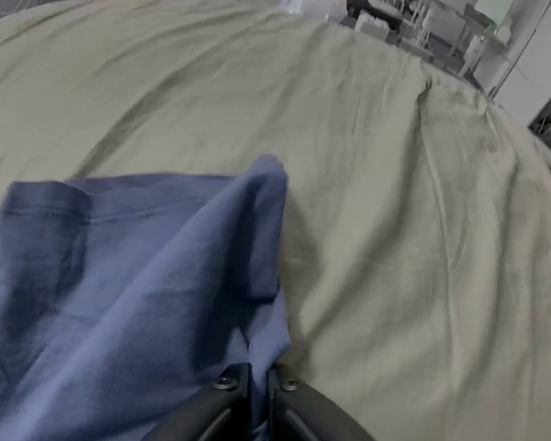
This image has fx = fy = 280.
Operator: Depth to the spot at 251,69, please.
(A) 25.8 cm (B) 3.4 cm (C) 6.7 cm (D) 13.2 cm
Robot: A
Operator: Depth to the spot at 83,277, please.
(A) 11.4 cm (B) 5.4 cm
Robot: A
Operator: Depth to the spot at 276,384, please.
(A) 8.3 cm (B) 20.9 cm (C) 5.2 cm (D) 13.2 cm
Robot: A
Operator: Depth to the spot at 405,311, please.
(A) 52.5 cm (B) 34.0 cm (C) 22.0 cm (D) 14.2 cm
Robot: D
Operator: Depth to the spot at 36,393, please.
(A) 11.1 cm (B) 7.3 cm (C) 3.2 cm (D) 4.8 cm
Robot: B
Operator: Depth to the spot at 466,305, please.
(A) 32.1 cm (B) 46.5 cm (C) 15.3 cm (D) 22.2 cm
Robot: C
